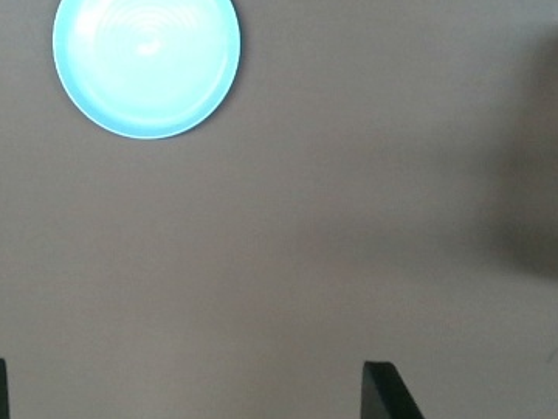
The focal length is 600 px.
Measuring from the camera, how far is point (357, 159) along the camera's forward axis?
0.618 metres

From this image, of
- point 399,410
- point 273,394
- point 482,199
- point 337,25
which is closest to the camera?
point 399,410

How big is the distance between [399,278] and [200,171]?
236mm

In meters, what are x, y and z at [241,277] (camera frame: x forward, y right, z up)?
(0.645, -0.042, -0.071)

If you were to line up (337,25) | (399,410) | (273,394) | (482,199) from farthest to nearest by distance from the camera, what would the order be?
(273,394) > (482,199) > (337,25) > (399,410)

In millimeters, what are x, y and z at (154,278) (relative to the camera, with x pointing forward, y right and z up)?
(643, -135, -74)

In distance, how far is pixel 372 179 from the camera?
0.623 meters

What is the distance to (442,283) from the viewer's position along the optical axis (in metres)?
0.651

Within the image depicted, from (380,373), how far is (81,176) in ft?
1.723

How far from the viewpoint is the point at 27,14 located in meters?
0.573

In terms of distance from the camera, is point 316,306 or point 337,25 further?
point 316,306

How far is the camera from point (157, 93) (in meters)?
0.591

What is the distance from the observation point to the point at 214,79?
58.6cm

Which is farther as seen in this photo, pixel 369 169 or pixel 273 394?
pixel 273 394

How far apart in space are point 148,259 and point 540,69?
439 mm

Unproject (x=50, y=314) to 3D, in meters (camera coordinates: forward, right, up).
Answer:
(0.650, -0.253, -0.115)

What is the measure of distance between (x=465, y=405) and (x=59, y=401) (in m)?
0.449

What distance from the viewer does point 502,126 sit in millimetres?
613

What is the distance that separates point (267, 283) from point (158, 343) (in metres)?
0.138

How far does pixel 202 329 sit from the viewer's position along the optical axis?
658mm

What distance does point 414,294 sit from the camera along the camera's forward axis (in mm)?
653

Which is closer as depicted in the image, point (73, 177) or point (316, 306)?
point (73, 177)

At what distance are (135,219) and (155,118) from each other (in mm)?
110
